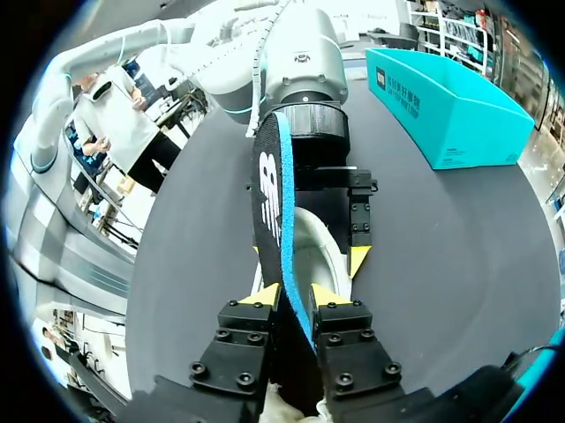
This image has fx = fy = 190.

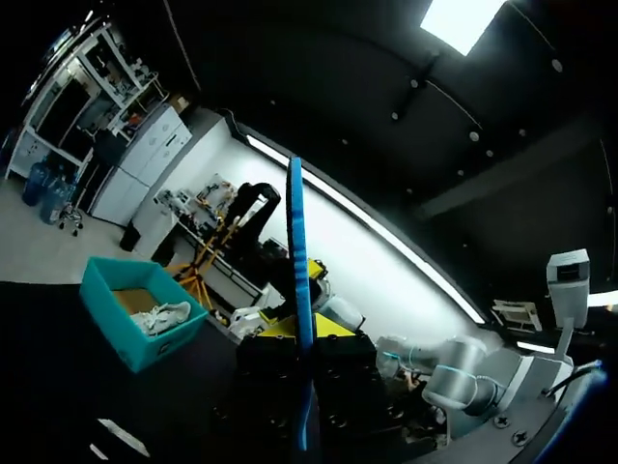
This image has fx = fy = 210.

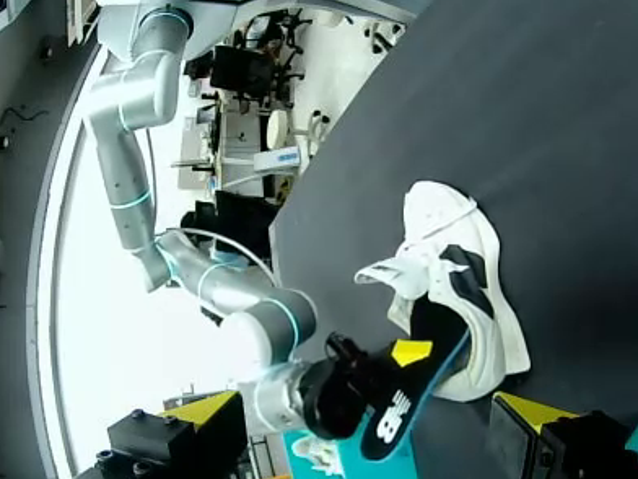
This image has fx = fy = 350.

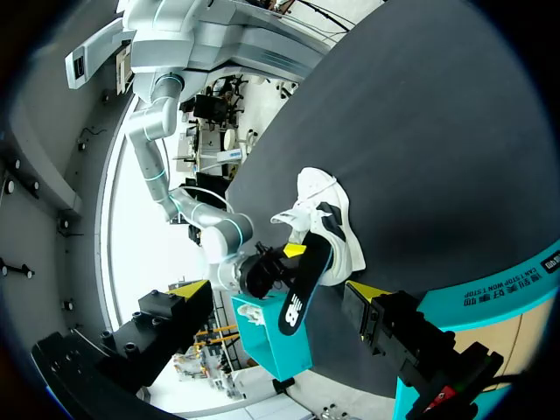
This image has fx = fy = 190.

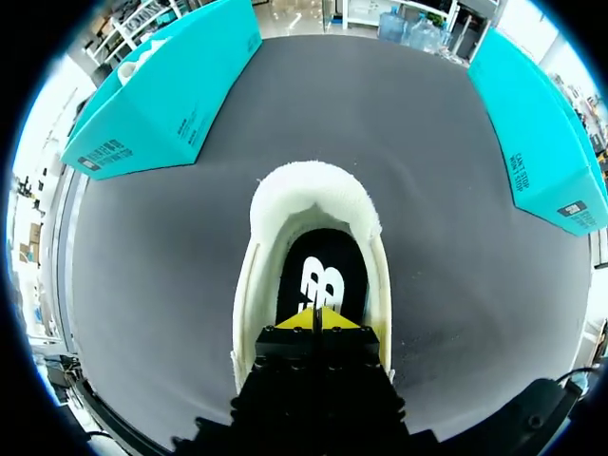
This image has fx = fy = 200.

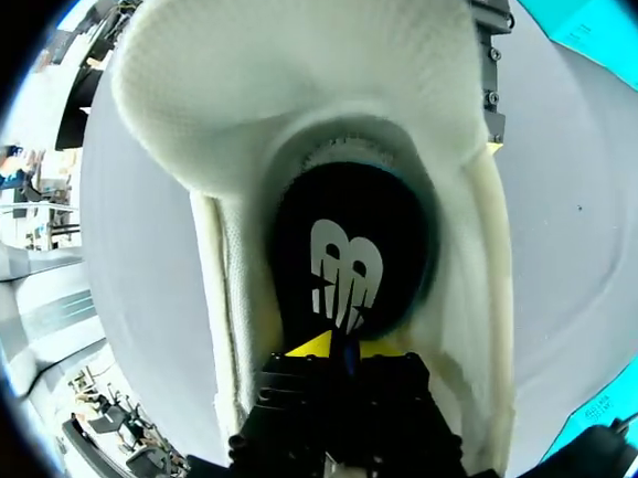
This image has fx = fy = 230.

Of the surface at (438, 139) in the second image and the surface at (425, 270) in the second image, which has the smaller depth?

surface at (438, 139) in the second image

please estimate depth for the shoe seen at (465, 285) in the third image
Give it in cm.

35.0

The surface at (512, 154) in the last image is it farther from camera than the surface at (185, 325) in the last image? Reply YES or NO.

NO

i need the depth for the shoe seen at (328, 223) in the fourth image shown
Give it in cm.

37.1

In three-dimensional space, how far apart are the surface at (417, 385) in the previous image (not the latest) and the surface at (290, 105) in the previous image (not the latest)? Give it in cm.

34.2

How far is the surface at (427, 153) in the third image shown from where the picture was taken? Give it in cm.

49.7

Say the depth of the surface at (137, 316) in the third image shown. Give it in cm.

291.5

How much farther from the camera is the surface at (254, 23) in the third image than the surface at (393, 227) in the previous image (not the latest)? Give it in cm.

295.8

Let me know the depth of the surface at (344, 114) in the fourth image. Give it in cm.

38.4

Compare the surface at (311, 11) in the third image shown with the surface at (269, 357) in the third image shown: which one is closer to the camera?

surface at (269, 357) in the third image shown

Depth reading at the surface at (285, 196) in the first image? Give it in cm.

9.5

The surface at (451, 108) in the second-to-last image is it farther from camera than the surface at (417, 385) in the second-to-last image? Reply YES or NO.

YES

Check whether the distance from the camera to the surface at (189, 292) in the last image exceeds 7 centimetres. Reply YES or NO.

YES

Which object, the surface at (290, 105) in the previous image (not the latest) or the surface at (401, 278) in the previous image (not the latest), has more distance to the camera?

surface at (290, 105) in the previous image (not the latest)

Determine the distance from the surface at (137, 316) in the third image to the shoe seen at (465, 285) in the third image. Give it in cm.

326.9

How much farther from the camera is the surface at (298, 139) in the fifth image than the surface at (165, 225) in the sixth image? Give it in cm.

3.4

